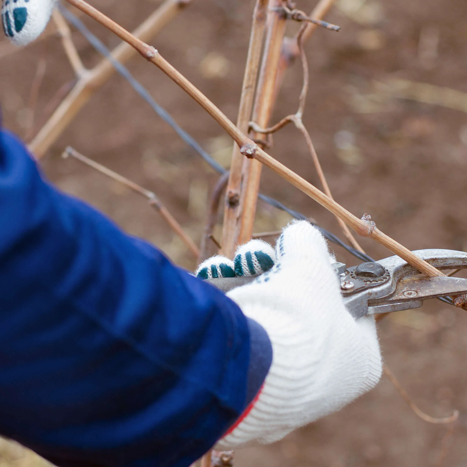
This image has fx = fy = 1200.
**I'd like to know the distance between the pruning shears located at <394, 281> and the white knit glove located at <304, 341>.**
About 0.083m.

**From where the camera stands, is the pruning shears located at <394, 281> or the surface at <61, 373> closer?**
The surface at <61, 373>.

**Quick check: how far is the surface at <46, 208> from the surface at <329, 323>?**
About 0.212m.

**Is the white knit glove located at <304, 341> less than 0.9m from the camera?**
Yes.

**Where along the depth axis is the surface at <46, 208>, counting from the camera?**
About 0.612m.

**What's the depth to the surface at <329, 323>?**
About 0.726m.

